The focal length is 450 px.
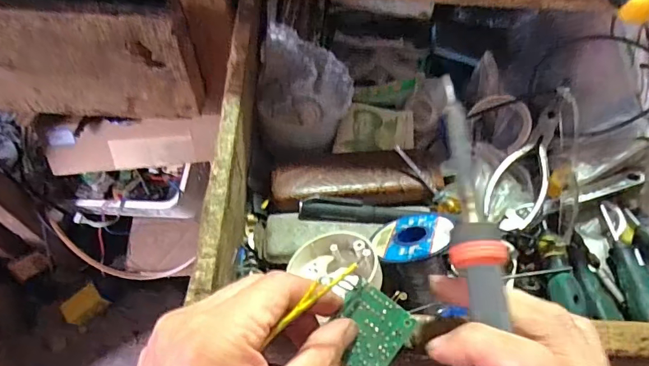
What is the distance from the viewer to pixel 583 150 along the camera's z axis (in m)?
0.399

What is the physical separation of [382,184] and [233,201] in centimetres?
12.6

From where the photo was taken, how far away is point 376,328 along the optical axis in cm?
25.0

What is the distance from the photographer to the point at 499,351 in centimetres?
18.0

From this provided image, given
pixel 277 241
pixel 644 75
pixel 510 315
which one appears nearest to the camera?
pixel 510 315

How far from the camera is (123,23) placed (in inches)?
14.77

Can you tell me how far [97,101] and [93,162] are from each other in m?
0.320

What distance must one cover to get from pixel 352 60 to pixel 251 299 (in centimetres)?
28.8

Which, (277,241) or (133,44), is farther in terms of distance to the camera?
(133,44)

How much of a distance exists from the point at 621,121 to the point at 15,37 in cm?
52.3

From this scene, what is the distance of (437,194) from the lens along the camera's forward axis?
37.8 centimetres

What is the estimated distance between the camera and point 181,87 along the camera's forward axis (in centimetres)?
43.5

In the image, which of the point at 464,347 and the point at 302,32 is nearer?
the point at 464,347

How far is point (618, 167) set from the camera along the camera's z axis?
1.293ft

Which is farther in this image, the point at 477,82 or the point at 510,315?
the point at 477,82

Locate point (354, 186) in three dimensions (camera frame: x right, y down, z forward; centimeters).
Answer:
(2.5, 0.3, 37.8)

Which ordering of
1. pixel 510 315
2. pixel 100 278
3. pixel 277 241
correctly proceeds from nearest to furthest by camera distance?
pixel 510 315, pixel 277 241, pixel 100 278

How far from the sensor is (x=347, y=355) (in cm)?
24.8

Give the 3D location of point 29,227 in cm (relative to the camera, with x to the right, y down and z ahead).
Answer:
(-55.4, 8.3, 84.2)

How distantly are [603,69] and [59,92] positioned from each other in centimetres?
52.4

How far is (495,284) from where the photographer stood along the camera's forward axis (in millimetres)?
212

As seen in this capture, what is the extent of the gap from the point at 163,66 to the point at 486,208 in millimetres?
317

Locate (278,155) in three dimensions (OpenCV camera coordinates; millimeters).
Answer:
(-44, -27, 430)
